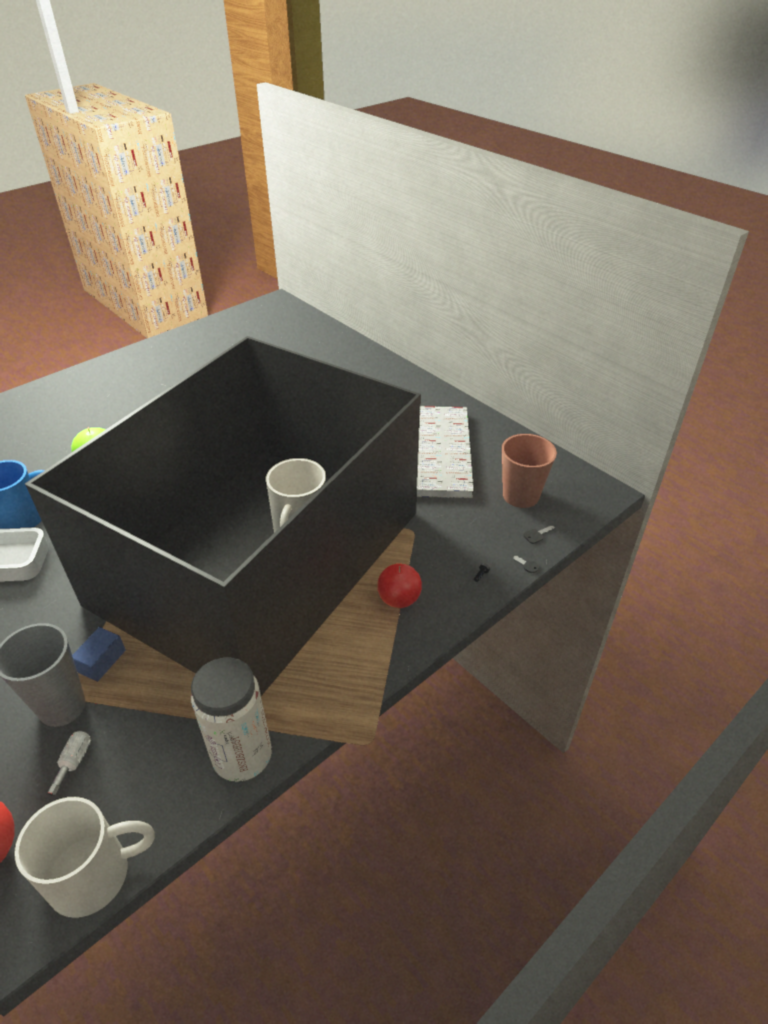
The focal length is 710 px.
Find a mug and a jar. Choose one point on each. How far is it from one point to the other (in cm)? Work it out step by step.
Mug: pixel (69, 847), depth ≈ 73.3 cm
Jar: pixel (231, 718), depth ≈ 70.2 cm
Offset across the image ≈ 22.4 cm
Depth offset = 73.3 - 70.2 = 3.1 cm
Straight-line distance = sqrt(offset across the image^2 + depth offset^2) = sqrt(22.4^2 + 3.1^2) = 22.6 cm
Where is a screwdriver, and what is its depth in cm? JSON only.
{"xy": [70, 758], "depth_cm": 78.7}
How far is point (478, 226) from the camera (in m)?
1.141
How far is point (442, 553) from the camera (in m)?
1.044
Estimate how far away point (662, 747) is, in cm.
169.7
